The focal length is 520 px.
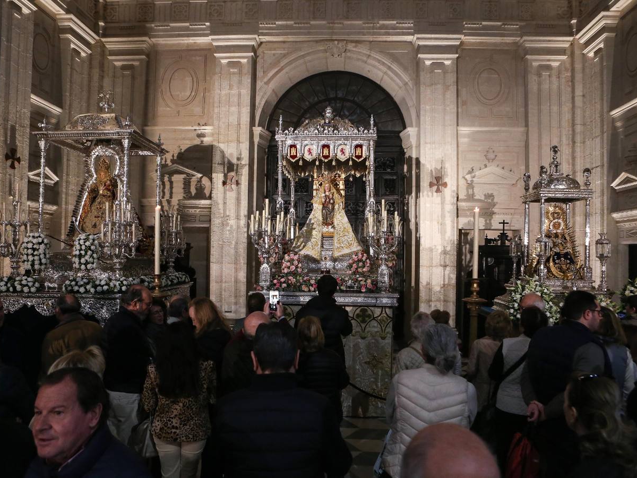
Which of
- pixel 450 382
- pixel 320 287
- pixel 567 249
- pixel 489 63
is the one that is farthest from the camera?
pixel 489 63

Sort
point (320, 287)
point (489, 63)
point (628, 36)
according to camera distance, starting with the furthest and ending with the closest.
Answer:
1. point (489, 63)
2. point (628, 36)
3. point (320, 287)

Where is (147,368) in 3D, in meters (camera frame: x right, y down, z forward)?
(-1.26, 0.95, 3.85)

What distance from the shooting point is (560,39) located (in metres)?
12.1

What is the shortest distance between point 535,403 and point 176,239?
836cm

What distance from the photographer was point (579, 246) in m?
11.6

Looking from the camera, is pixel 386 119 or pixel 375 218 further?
pixel 386 119

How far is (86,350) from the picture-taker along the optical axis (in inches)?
127

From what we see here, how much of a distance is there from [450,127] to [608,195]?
145 inches

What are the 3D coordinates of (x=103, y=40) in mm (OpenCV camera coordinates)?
(-5225, -4837, 12698)

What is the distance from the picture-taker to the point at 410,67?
41.5ft

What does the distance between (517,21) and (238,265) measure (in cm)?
871

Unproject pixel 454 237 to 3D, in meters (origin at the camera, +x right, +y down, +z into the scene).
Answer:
(3.10, -0.03, 11.93)

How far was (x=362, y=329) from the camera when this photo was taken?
7725 mm

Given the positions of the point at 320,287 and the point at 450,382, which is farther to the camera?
the point at 320,287

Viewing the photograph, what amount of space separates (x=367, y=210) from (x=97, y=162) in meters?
5.32

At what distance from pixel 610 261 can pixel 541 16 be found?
5953 millimetres

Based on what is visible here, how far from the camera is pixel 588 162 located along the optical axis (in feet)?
38.7

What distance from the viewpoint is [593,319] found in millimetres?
3551

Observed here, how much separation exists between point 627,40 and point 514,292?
6709 millimetres

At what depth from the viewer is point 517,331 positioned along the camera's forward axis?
461cm

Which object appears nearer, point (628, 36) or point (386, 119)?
point (628, 36)

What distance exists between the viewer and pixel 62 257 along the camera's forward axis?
9142 mm
